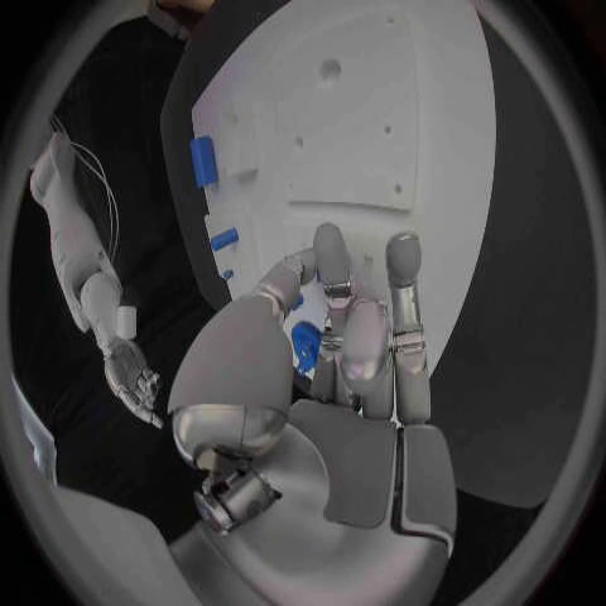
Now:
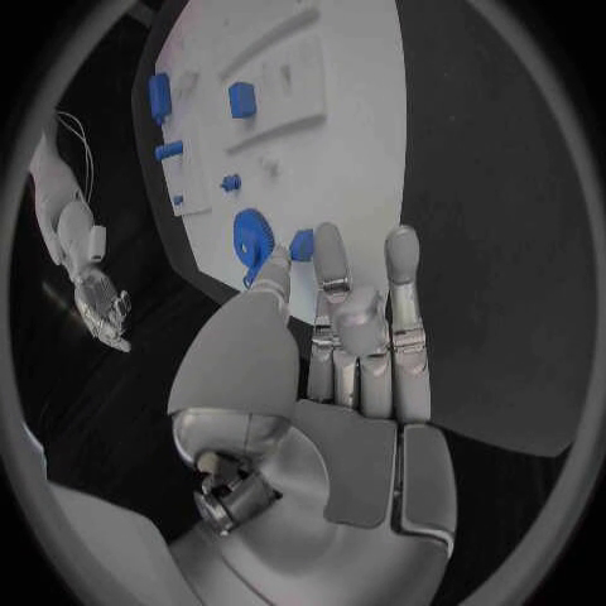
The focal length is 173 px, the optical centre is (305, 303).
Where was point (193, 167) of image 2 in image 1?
[249, 260]
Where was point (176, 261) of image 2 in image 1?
[208, 295]
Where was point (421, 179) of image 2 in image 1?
[450, 360]
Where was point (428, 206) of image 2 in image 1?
[450, 374]
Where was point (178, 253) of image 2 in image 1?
[213, 292]
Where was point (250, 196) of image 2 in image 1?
[312, 316]
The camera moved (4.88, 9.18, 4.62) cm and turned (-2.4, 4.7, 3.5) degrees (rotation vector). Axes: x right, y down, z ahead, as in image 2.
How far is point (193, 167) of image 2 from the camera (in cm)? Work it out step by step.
Match in image 1: (249, 260)
Lens distortion: too large to triangulate
Depth by eye ≈ 17.2 cm
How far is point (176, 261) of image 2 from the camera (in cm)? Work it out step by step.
Match in image 1: (208, 295)
Lens distortion: too large to triangulate
Depth by eye ≈ 49.7 cm
